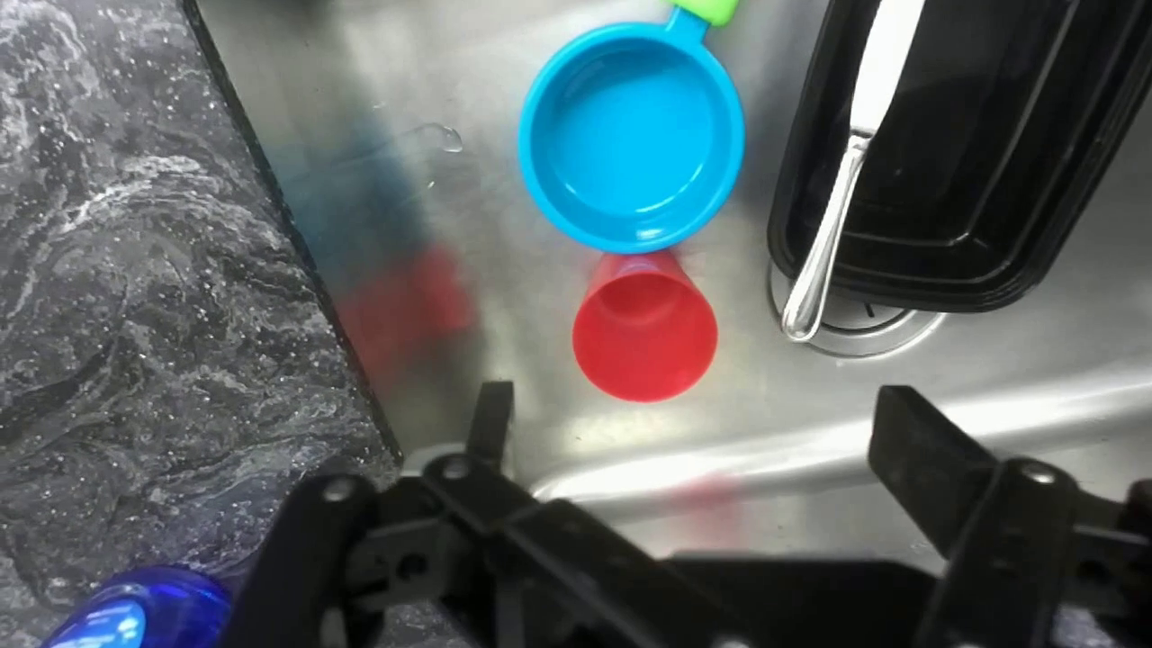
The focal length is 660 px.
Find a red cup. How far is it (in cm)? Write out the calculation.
Pixel: (644, 337)
Endpoints: (645, 254), (645, 402)
Span in the image = 402 − 254 = 148 px
Physical span ≈ 8.5 cm
Distance from the camera = focal length × physical span / span in the image = 660 × 8.5 / 148 = 37.9 cm
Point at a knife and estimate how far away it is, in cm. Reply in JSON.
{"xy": [838, 215], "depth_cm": 36.4}
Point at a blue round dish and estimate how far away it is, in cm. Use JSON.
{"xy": [631, 135], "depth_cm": 37.4}
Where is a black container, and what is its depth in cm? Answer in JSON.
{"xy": [972, 189], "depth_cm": 38.2}
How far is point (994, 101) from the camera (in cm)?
36.2
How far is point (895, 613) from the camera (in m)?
0.085
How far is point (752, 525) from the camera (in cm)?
43.9
